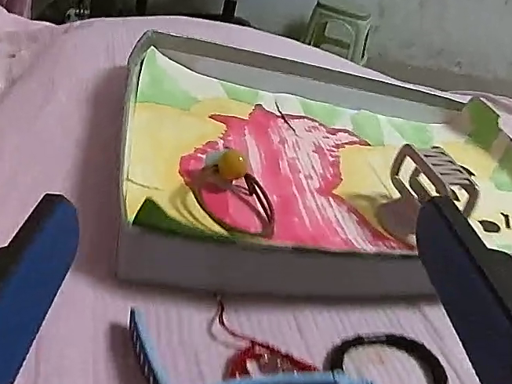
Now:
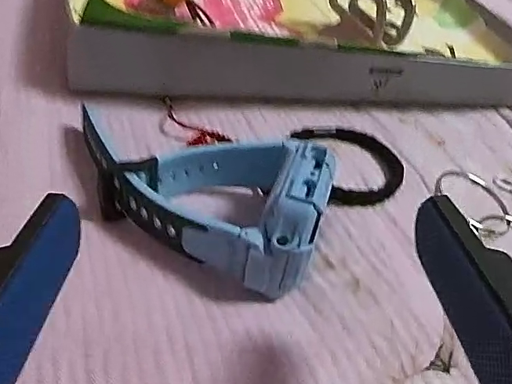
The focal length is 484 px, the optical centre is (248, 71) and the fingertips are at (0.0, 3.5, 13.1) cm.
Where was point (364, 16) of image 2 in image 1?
[423, 193]
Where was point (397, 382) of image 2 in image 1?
out of view
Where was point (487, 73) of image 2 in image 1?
out of view
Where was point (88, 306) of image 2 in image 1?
out of view
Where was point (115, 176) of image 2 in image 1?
out of view
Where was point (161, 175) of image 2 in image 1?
out of view
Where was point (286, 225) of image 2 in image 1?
out of view
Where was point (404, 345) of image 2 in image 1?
out of view
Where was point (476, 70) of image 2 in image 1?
out of view
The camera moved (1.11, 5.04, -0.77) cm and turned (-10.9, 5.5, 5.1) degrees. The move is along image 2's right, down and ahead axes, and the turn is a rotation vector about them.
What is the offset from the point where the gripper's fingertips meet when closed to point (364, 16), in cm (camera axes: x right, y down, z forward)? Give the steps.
Match in image 1: (423, 193)
Lens distortion: too large to triangulate
Estimated depth ≈ 30.2 cm
Right of the camera ≈ 7.4 cm
Down from the camera ≈ -3.5 cm
Offset = (right, down, depth) − fingertips = (7.4, -3.5, 30.2) − (0.0, 3.5, 13.1) = (7.4, -7.0, 17.1) cm
Between the fingers? no
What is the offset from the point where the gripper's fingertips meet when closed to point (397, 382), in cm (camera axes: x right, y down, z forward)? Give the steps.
Match in image 1: out of view, so can't triangulate
Estimated depth ≈ 11.2 cm
Right of the camera ≈ 4.2 cm
Down from the camera ≈ 8.8 cm
Offset = (right, down, depth) − fingertips = (4.2, 8.8, 11.2) − (0.0, 3.5, 13.1) = (4.2, 5.3, -1.9) cm
Between the fingers? no
